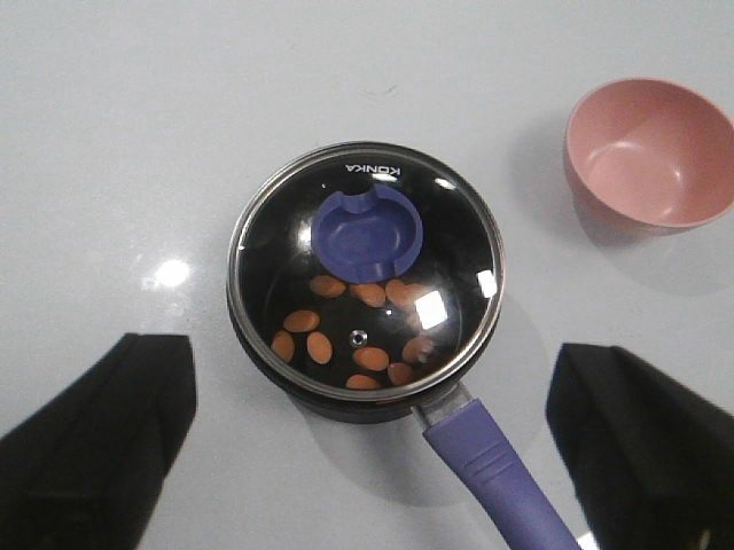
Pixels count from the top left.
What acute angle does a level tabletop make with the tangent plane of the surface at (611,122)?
Approx. 59 degrees
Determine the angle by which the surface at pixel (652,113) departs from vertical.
Approx. 24 degrees
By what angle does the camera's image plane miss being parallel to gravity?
Approx. 68 degrees
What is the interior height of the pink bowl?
Approx. 4.9 centimeters
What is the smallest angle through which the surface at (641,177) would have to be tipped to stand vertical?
Approx. 87 degrees
